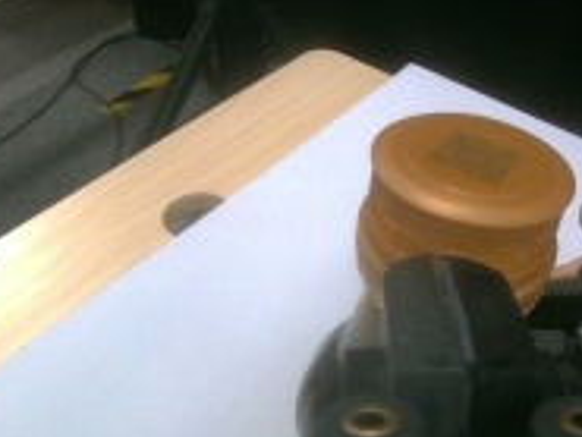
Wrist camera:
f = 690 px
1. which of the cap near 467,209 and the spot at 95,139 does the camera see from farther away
The spot at 95,139 is more distant.
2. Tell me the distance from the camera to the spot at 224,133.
Roughly 57.4 cm.
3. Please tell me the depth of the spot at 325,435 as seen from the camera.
I'd say 6.7 cm.
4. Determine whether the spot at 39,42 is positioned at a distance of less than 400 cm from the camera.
Yep.
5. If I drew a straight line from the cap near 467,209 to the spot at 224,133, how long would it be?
About 48.0 cm.
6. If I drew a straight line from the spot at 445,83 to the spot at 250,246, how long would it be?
roughly 26.1 cm
